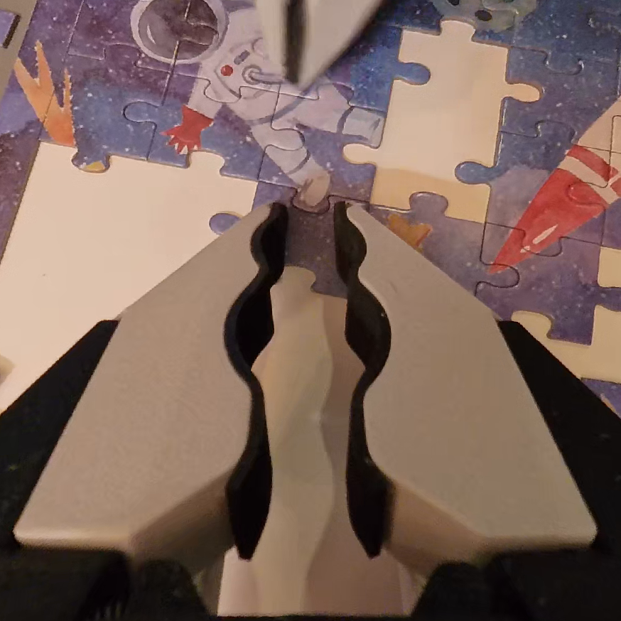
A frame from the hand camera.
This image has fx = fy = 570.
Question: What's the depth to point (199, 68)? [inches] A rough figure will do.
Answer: 6 in

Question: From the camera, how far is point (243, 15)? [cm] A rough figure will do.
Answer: 16 cm

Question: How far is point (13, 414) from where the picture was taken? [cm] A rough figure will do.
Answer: 8 cm

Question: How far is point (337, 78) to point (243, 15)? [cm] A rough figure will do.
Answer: 3 cm

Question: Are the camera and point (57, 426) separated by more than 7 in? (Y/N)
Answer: N

